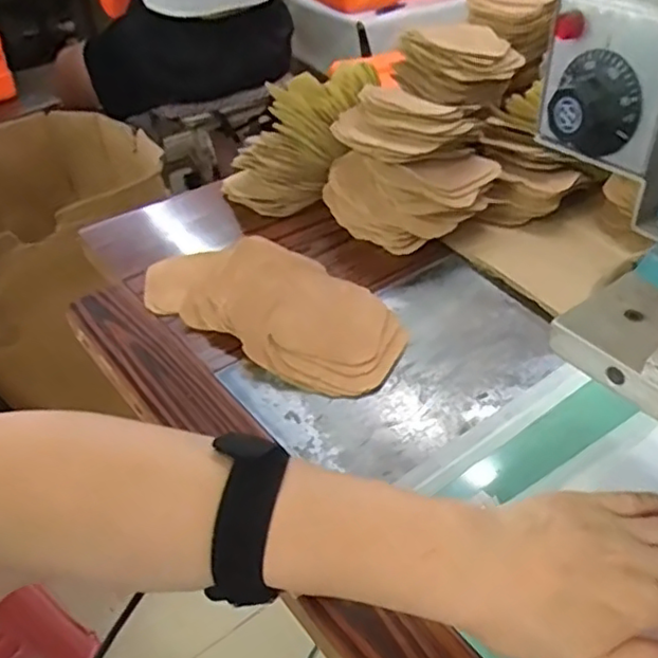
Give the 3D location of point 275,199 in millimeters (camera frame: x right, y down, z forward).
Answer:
(-48, -118, 650)

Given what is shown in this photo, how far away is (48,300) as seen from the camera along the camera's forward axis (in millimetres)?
1119

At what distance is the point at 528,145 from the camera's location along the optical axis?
62.3cm

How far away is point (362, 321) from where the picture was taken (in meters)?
0.512

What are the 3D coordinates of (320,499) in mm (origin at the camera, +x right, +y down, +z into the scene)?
(-3, 72, 274)

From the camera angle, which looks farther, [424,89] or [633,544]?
[424,89]

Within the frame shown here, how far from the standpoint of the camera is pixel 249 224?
25.85 inches

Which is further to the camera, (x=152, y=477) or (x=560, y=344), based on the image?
(x=560, y=344)

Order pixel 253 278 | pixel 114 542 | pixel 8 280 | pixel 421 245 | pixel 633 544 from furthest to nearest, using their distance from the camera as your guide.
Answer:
pixel 8 280 → pixel 421 245 → pixel 253 278 → pixel 633 544 → pixel 114 542

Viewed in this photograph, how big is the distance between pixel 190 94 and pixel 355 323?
45.12 inches

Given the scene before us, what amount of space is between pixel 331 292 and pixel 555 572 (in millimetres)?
308

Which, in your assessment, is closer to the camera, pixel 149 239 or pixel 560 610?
pixel 560 610

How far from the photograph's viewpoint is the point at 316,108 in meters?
0.669

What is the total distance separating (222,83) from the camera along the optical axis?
1.526 m

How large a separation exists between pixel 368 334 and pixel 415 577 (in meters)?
0.257

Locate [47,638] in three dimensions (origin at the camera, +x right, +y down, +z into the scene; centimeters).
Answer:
(-40.4, 44.6, 94.0)

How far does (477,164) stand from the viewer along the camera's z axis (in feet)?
1.960

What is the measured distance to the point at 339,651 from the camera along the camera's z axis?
329 millimetres

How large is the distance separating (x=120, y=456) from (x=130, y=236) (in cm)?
40.1

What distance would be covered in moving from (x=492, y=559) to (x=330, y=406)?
205 millimetres

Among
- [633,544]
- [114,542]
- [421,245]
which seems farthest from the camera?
[421,245]

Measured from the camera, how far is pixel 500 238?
60.2 cm

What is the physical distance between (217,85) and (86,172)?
1.110 ft
